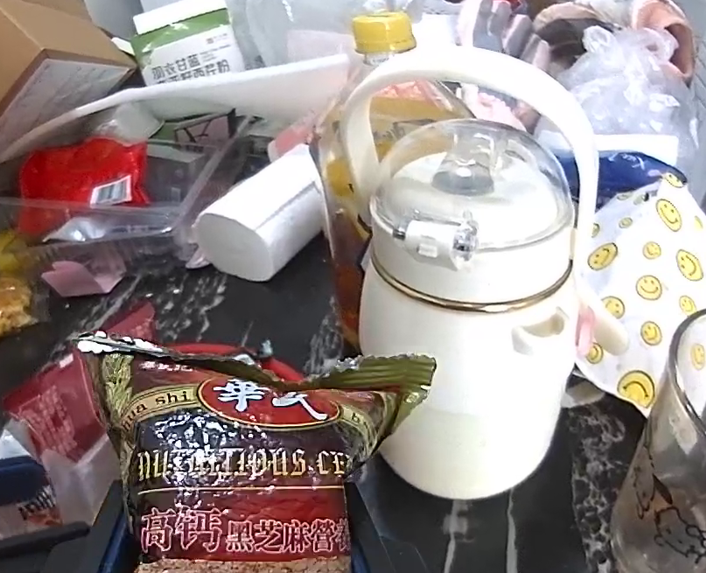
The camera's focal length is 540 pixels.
Q1. What's the z-distance of the spot at pixel [334, 68] from the camera? Answer in a sentence.
A1. The spot at pixel [334, 68] has a depth from the camera of 441 mm.

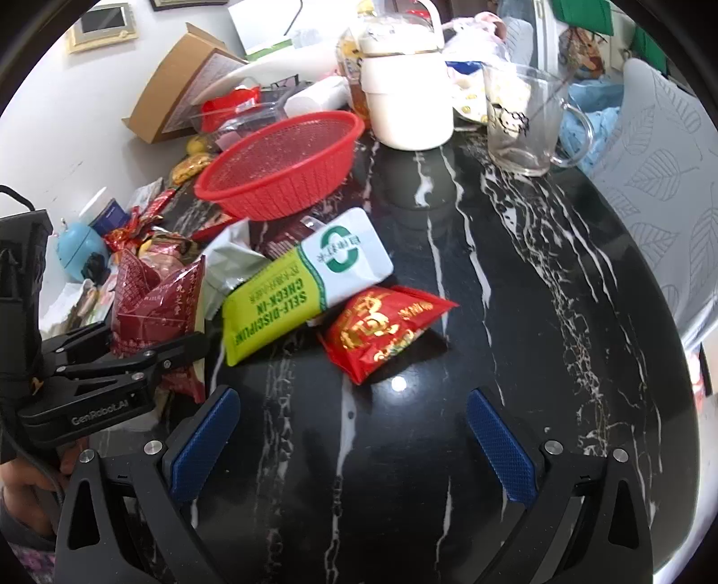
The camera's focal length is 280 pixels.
Q2. What's the z-distance of the spot at pixel [389, 240] from the camera? Answer in a sentence.
A2. The spot at pixel [389, 240] has a depth from the camera of 204 mm.

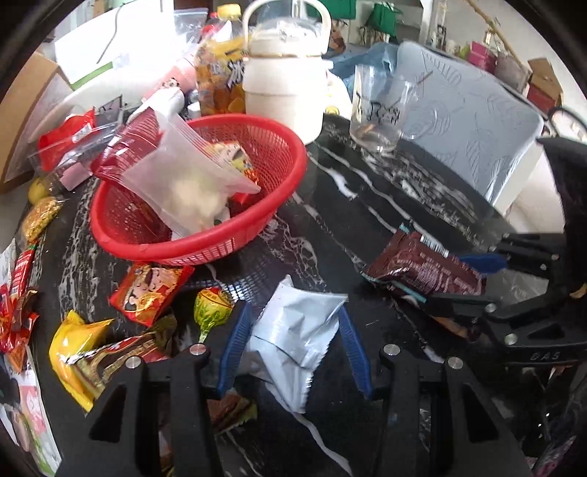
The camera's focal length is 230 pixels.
Q3. What's the z-distance of the spot at pixel [205, 151] from the camera? Answer in a sentence.
A3. The spot at pixel [205, 151] has a depth from the camera of 144 mm.

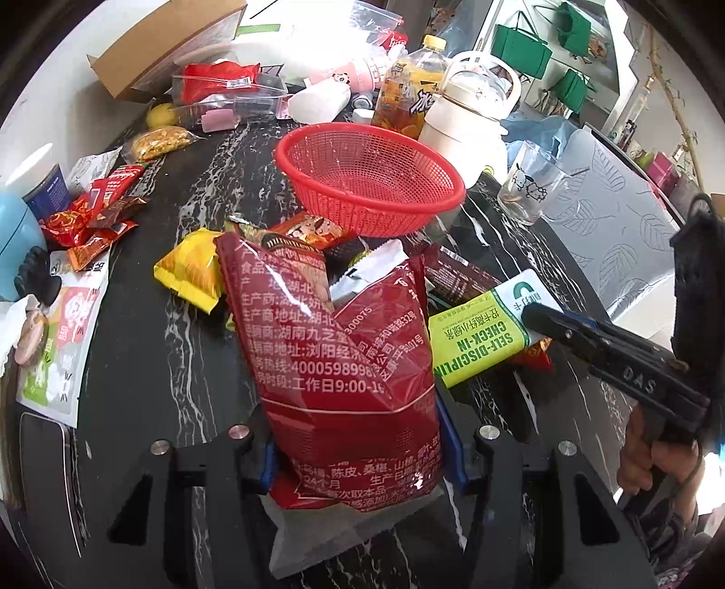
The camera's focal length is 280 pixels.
Q4. What's the z-distance of the spot at pixel [133, 348] from the camera? Answer in a sentence.
A4. The spot at pixel [133, 348] has a depth from the camera of 142 mm.

